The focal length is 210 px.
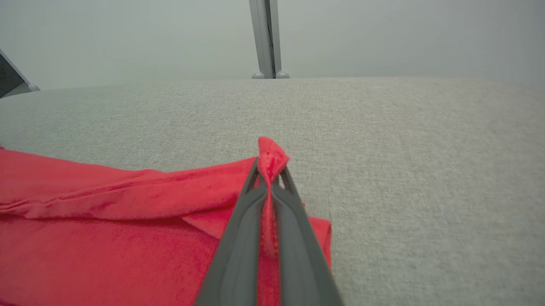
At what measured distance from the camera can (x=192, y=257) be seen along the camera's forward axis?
0.122m

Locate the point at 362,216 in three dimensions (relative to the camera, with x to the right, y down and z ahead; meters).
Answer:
(0.059, 0.043, 0.133)

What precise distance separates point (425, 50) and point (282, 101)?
1.474 ft

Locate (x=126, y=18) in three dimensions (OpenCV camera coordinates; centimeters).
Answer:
(-39.2, -36.1, 54.5)

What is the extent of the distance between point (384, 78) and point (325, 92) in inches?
3.95

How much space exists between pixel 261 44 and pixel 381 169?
0.493m

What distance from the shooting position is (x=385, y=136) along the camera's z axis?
0.607 ft

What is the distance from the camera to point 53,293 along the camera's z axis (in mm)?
112

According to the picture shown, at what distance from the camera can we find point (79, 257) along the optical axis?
127 mm

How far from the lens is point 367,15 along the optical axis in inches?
17.60

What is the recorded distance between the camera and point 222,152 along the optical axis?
0.614 ft

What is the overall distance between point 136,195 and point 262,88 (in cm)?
20.3

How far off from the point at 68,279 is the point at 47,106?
343 millimetres

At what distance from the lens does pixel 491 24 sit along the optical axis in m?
0.408

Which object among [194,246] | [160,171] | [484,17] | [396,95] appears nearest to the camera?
[194,246]

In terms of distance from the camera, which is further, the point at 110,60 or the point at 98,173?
the point at 110,60

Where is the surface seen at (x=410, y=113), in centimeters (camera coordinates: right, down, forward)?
(14.2, -3.8, 20.9)

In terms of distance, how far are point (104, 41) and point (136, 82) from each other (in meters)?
0.141

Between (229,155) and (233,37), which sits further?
(233,37)

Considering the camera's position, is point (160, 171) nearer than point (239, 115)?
Yes

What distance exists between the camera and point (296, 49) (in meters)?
0.528

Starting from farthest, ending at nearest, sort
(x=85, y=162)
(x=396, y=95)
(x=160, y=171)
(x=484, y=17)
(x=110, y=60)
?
(x=110, y=60) → (x=484, y=17) → (x=396, y=95) → (x=85, y=162) → (x=160, y=171)

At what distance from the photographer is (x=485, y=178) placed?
0.146m
